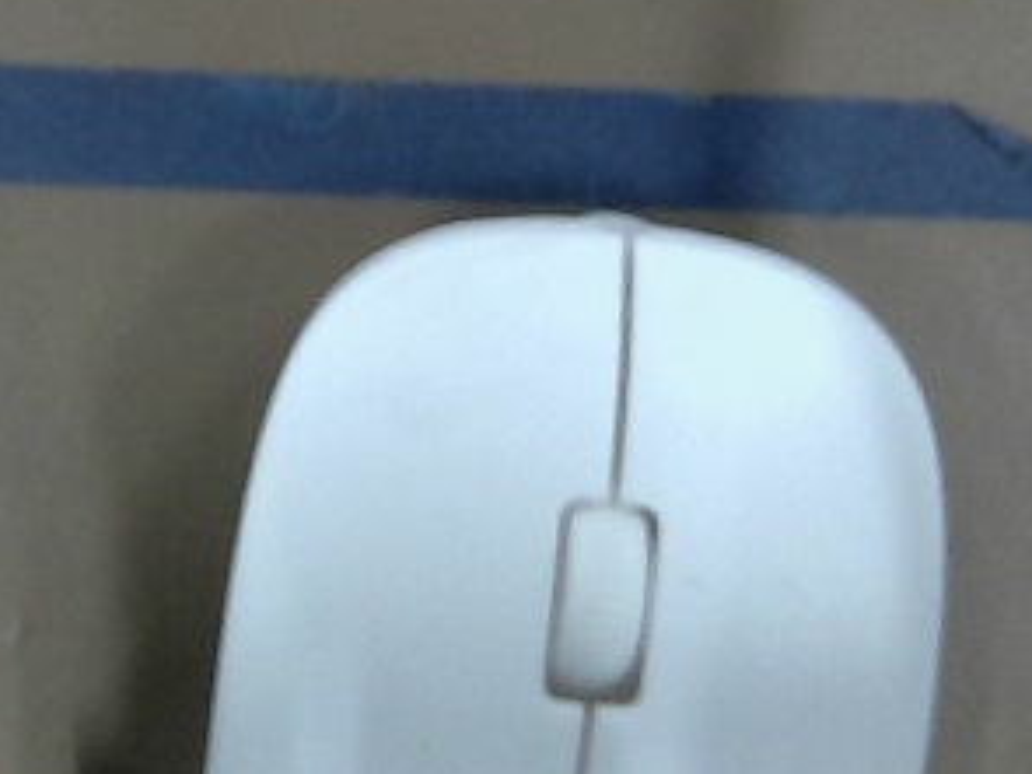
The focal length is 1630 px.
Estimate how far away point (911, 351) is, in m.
0.143
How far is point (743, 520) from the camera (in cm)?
12.7
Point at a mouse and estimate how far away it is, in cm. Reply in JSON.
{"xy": [575, 677], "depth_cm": 12.8}
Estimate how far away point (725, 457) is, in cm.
12.7
